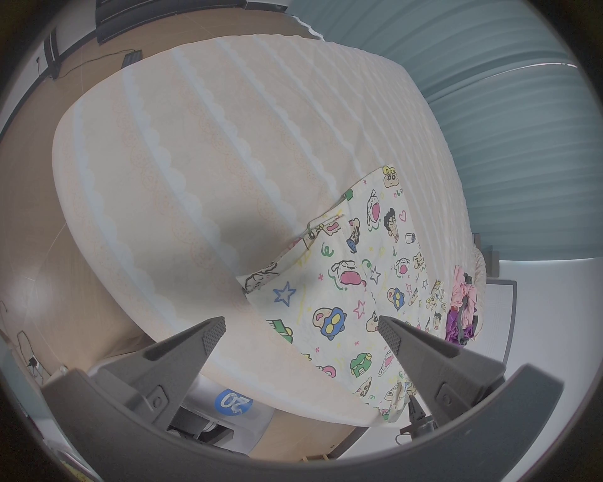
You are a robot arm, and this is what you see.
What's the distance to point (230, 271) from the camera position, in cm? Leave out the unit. 14.5
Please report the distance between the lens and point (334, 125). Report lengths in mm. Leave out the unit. 228
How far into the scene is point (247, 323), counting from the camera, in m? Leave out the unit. 0.147
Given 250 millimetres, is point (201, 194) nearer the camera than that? Yes.
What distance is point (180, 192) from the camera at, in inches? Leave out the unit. 4.9
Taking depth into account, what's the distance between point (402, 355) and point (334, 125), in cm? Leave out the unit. 29.5
